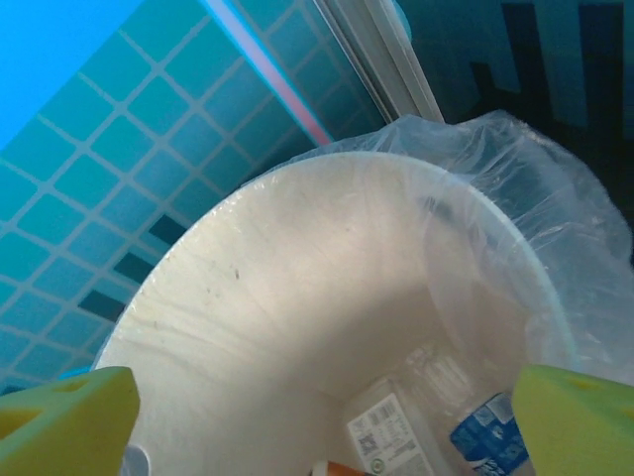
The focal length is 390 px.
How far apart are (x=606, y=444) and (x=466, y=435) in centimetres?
30.4

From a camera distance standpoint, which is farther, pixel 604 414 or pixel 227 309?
pixel 227 309

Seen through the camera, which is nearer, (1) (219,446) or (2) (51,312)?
(1) (219,446)

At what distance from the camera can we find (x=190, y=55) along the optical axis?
0.267m

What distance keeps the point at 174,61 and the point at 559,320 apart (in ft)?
0.888

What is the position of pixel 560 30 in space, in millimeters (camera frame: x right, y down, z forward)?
(126, -110, 199)

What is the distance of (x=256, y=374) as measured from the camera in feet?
1.018

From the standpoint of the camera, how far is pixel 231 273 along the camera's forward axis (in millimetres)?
284

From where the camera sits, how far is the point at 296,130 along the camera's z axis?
0.334m

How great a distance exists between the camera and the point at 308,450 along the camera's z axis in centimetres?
35.5

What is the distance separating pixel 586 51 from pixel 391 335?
0.253m

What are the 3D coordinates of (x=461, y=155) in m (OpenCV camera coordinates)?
(0.072, -0.044, 0.195)

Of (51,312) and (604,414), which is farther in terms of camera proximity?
(51,312)

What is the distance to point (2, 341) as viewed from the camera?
29.9 cm

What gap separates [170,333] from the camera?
0.885 ft

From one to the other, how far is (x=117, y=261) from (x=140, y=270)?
2.0cm

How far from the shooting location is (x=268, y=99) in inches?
12.14
